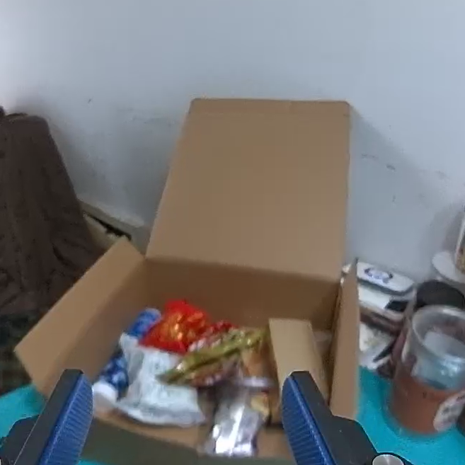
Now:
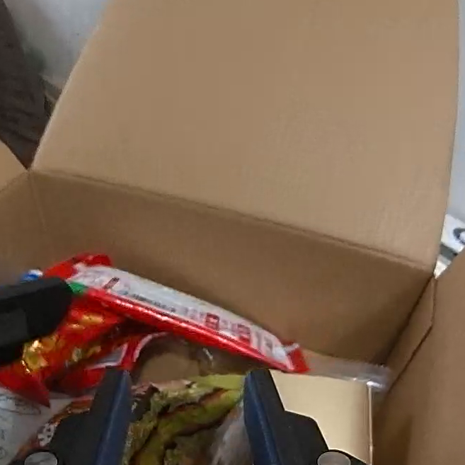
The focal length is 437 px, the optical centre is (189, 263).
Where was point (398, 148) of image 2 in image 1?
[318, 232]
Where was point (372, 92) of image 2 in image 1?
[305, 208]
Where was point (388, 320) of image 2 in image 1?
[324, 309]
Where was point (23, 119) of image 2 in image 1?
[71, 228]
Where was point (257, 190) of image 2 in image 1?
[258, 258]
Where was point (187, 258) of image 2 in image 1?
[227, 294]
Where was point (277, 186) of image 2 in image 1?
[266, 255]
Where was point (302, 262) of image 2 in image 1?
[281, 287]
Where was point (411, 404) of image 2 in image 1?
[334, 333]
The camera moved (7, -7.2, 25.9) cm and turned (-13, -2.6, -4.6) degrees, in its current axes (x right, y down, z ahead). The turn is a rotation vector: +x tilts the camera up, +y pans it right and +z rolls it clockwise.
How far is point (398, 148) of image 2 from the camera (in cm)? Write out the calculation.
Match in image 1: (318, 232)
Lens distortion: too large to triangulate
Depth by eye ≈ 19.2 cm
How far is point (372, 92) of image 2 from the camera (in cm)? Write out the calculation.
Match in image 1: (305, 208)
Lens distortion: too large to triangulate
Depth by eye ≈ 20.0 cm
